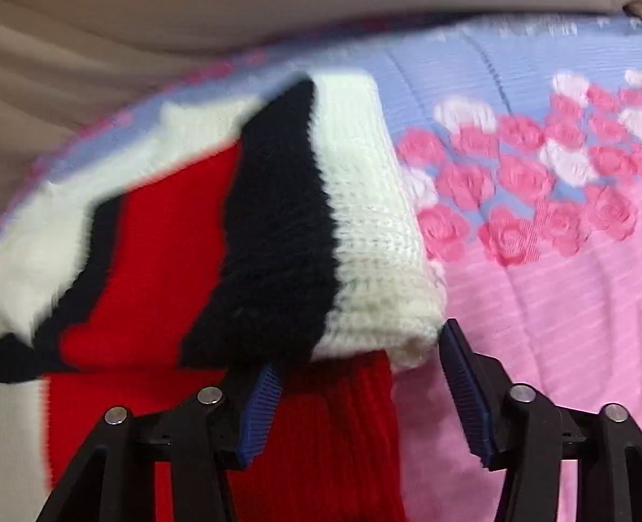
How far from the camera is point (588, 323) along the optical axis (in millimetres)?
109

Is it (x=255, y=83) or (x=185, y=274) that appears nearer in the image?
(x=185, y=274)

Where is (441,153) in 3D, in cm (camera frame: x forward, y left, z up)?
(17.4, -6.7, 6.1)

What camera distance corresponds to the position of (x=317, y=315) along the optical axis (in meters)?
0.101

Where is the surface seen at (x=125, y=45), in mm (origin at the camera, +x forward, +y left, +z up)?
(286, 241, 245)

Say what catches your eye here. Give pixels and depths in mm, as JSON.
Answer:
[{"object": "flowered blanket", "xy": [607, 289], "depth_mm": 112}, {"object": "white cuff", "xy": [363, 230], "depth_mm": 110}]

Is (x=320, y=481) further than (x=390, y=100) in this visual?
No

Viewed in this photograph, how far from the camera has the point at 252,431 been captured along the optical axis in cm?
7.7

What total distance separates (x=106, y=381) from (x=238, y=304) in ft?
0.376

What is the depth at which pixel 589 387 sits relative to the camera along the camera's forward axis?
3.79 inches

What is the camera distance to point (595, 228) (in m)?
0.127

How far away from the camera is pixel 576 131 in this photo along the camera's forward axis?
6.19 inches

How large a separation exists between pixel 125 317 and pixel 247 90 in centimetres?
22.2

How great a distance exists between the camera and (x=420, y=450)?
10.8 cm

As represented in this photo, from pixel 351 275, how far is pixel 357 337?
2.0 centimetres

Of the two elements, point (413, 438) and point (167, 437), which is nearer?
point (167, 437)

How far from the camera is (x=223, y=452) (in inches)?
2.61

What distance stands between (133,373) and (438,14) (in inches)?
15.88
